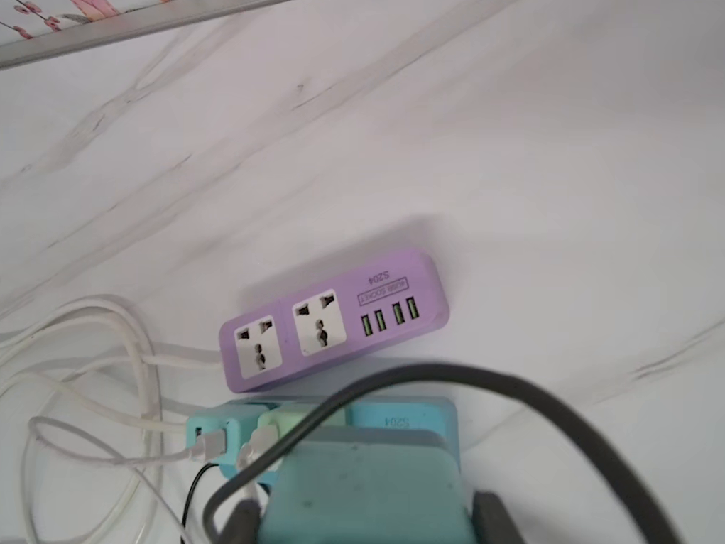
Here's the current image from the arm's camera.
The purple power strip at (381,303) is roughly 5.0 centimetres across.
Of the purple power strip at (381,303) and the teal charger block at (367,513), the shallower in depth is the teal charger block.
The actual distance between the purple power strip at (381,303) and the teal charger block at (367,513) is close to 21.1 centimetres.
